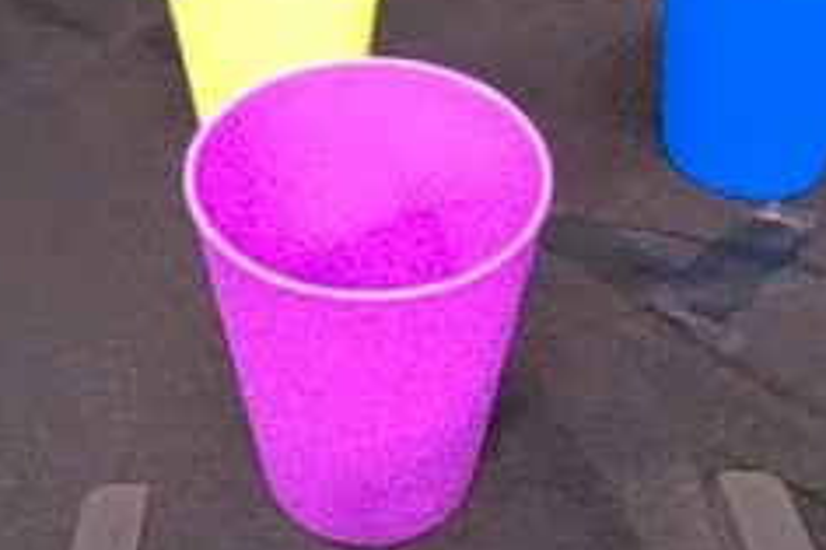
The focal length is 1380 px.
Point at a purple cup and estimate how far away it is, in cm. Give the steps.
Pixel: (369, 197)
Endpoints: (336, 63), (458, 501)
Apparent span = √((458 - 336)² + (501 - 63)²) = 455 px
True span ≈ 9.0 cm
Distance from the camera = focal length × true span / apparent span = 1380 × 9.0 / 455 = 27.3 cm
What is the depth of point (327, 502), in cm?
26.6
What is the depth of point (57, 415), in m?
0.303
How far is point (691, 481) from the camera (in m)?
0.287
